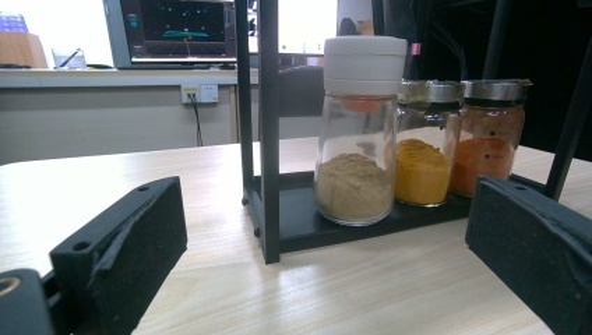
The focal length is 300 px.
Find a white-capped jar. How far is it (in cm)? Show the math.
Pixel: (365, 59)
Endpoints: (351, 225), (366, 36)
Size in pixels = sqrt((366 - 351)^2 + (225 - 36)^2) = 190 px
Real size ≈ 15.1 cm
Distance from the camera = focal length * real size / size in pixels = 300 * 15.1 / 190 = 23.8 cm
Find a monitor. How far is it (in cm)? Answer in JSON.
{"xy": [166, 32], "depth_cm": 169.5}
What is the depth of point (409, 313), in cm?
18.9
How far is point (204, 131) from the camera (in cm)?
160.0
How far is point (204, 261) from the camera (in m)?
0.238
